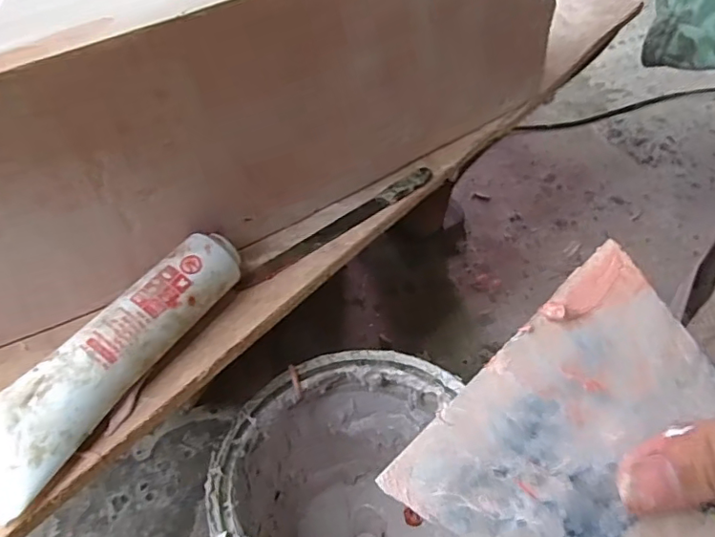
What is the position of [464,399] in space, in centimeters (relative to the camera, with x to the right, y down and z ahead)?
(3.6, 4.5, 18.2)

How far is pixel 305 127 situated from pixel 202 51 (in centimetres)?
7.5

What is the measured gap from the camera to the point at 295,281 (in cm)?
31.8

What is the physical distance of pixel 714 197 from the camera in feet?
2.40

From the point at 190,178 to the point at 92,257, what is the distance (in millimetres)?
66

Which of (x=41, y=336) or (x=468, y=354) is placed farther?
(x=468, y=354)

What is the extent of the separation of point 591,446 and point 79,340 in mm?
227

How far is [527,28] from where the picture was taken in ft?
1.26

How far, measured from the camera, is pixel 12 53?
0.762ft

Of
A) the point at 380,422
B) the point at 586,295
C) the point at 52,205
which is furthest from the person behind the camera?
the point at 380,422

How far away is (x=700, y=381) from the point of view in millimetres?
181

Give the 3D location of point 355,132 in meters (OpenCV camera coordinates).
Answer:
(-0.001, -0.082, 0.343)

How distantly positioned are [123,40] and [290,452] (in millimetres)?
284

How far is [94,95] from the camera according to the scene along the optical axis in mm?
247

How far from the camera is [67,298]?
297 millimetres

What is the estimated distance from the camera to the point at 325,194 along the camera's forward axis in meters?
0.36

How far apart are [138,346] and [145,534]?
1.006ft

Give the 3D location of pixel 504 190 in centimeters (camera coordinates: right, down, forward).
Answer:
(20.6, -10.6, 78.0)

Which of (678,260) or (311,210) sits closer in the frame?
(311,210)

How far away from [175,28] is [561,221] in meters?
0.59

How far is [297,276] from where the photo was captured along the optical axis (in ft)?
1.05

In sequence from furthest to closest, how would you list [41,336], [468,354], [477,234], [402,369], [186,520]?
[477,234] > [468,354] > [186,520] > [402,369] > [41,336]

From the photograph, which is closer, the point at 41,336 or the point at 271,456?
the point at 41,336
